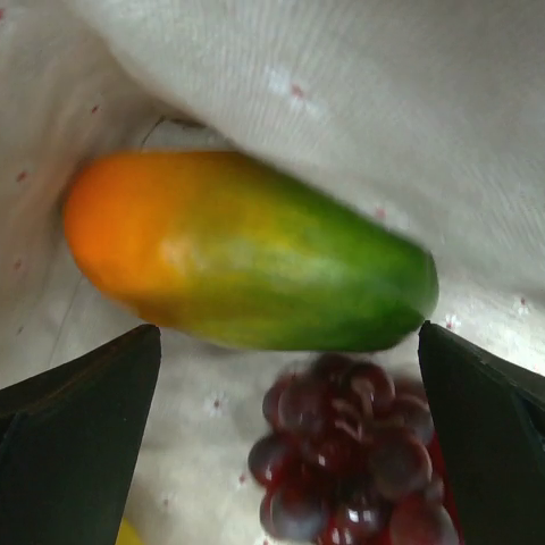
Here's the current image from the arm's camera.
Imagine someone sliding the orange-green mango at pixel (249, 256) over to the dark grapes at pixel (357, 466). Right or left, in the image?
Right.
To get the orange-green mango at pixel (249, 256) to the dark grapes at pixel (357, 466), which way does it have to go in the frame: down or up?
Down.
